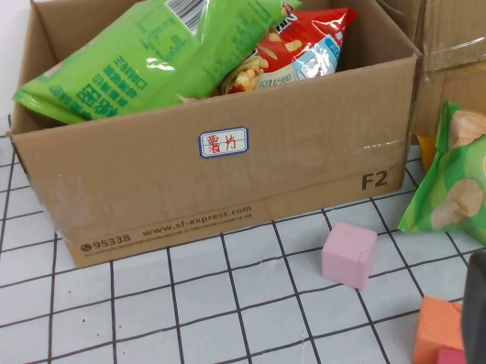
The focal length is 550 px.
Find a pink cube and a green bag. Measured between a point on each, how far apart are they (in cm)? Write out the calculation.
Pink cube: at (349, 248), depth ≈ 43.9 cm
Green bag: at (171, 48), depth ≈ 39.9 cm
Difference across the image ≈ 20.1 cm
Depth difference = 43.9 - 39.9 = 4.0 cm
Straight-line distance = √(difference across the image² + depth difference²) = √(20.1² + 4.0²) = 20.5 cm
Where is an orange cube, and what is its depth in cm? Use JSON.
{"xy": [438, 327], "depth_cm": 38.3}
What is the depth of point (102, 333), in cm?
43.2
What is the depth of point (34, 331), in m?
0.436
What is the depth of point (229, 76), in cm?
42.8
